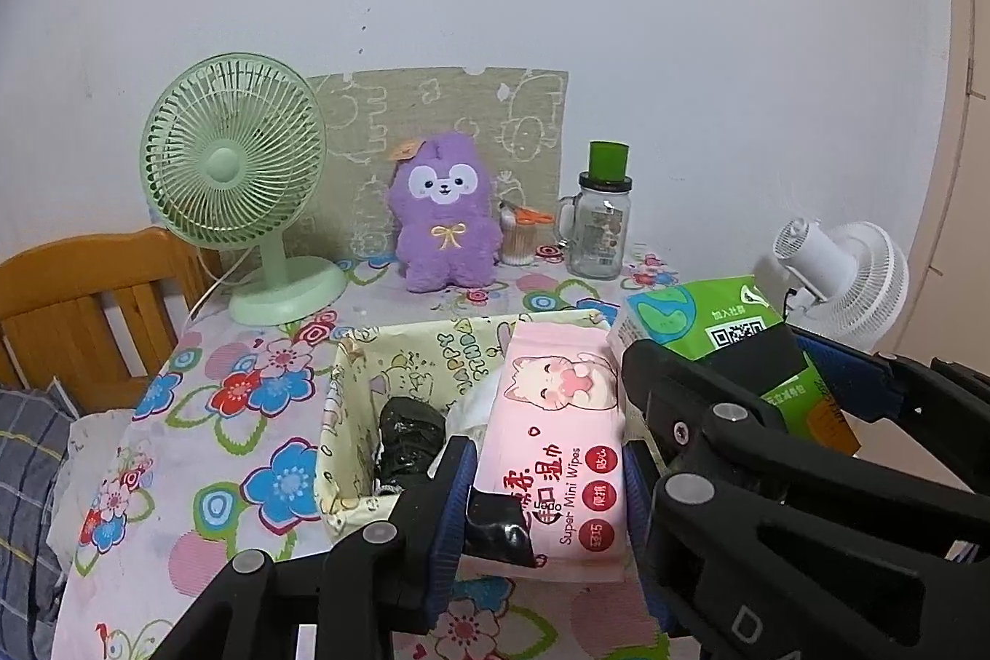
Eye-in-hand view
<question>Scanning this photo from top to bottom, which of the pink tissue pack or the purple plush do you reach last?</question>
<answer>The pink tissue pack</answer>
<question>Suppose a haze effect is added that grows stronger toward the bottom of the picture; which of the pink tissue pack or the purple plush looks hazier?</question>
<answer>The pink tissue pack</answer>
<question>Should the photographer's focus distance for the purple plush be set nearer or farther compared with that for the pink tissue pack?</question>
<answer>Farther</answer>
